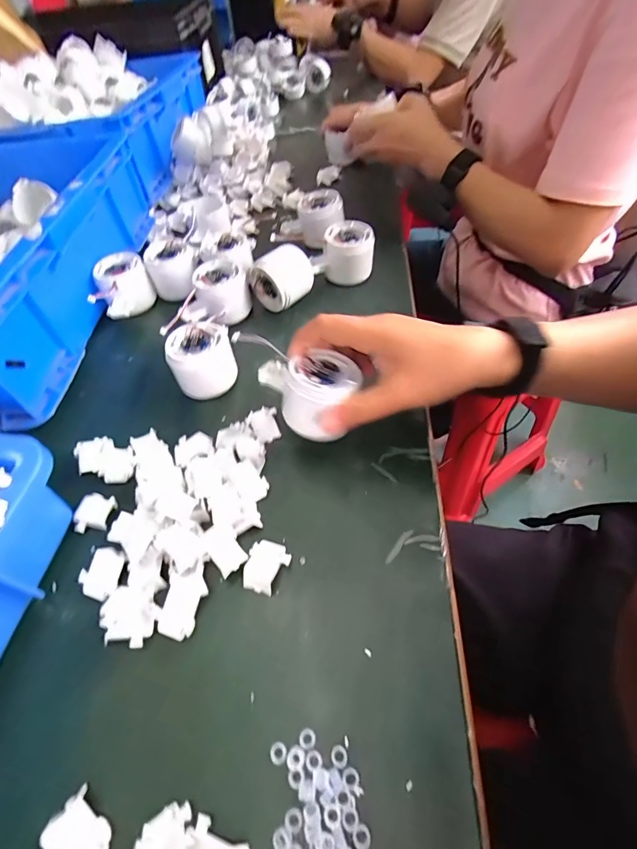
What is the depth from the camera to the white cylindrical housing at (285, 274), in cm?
45.7
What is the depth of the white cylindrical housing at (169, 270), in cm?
50.1
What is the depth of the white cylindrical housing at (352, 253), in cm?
48.3
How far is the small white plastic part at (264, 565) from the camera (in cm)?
29.1
